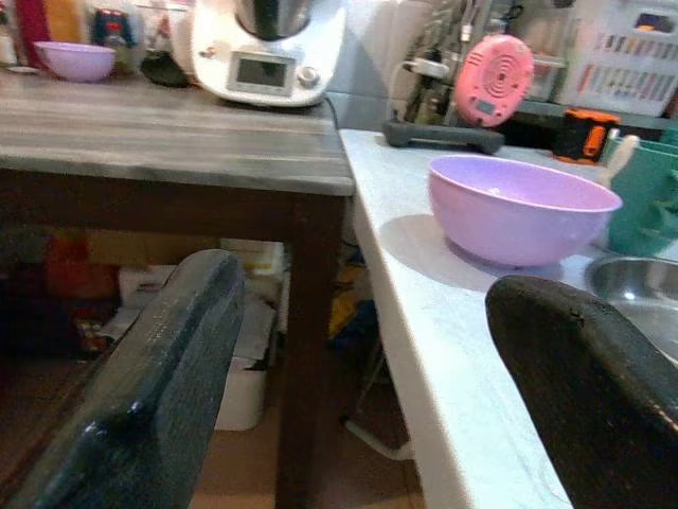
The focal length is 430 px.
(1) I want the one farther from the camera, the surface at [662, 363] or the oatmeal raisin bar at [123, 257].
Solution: oatmeal raisin bar not found
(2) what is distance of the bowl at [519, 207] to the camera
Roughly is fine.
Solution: 0.27 meters
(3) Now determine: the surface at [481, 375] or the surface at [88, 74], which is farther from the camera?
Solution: the surface at [88, 74]
